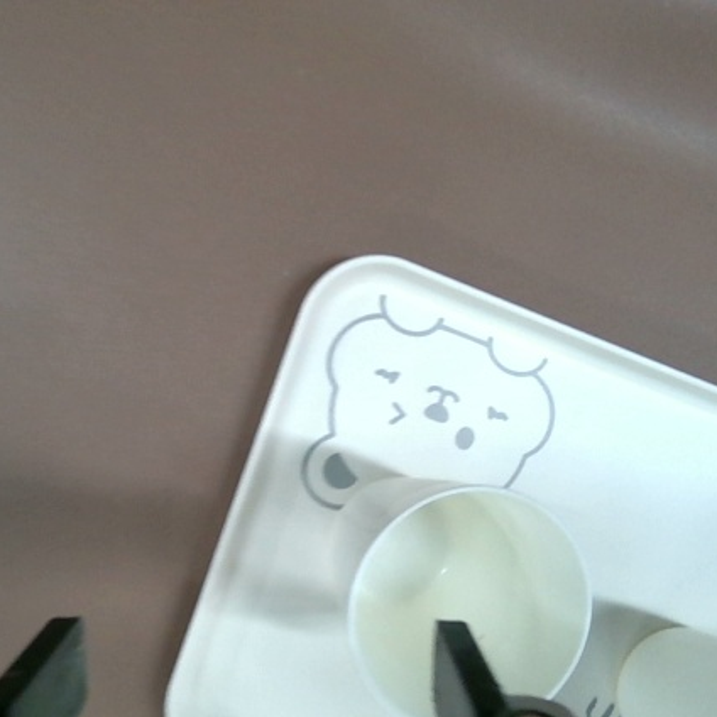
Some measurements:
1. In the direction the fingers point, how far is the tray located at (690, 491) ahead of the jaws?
about 13cm
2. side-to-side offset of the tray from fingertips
19cm to the right
